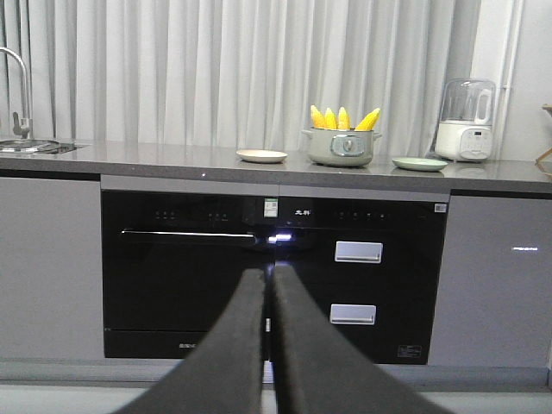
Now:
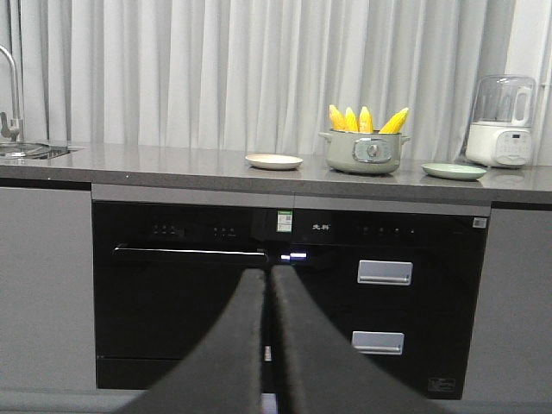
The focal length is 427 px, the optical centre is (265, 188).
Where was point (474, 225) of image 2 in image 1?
[436, 210]
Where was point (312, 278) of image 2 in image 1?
[295, 257]
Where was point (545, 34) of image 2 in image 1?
[506, 41]
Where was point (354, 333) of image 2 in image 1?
[333, 305]
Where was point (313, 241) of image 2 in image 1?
[296, 224]
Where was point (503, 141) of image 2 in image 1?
[466, 138]
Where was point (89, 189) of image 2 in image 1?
[98, 179]
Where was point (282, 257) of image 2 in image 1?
[269, 239]
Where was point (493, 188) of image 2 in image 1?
[451, 177]
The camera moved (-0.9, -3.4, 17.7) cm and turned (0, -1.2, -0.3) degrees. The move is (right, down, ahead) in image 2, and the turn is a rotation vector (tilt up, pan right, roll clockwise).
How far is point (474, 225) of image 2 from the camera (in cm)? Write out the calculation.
Same point in image 1: (436, 210)
Lens distortion: small
With the camera's turn undone = (436, 210) rotated by (0, 1.2, 0.3) degrees = (446, 211)
Shift in x = 446 - 474 = -28 px
Pixels from centre = 446 - 265 = 181 px
Depth = (focal length * move right - pixels from centre * move ahead) / shift = (427 * (-0.9) - 181 * 17.7) / (-28) = (-384.3 - 3203.7) / (-28) = -3588 / (-28) = 128.1 cm
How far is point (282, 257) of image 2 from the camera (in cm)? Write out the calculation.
Same point in image 1: (269, 239)
Lens distortion: small
With the camera's turn undone = (269, 239) rotated by (0, 1.2, 0.3) degrees = (278, 239)
Shift in y = 239 - 257 = -18 px
Pixels from centre = 239 - 188 = 51 px
Depth = (focal length * move down - pixels from centre * move ahead) / shift = (427 * (-3.4) - 51 * 17.7) / (-18) = (-1451.8 - 902.7) / (-18) = -2354.5 / (-18) = 130.8 cm
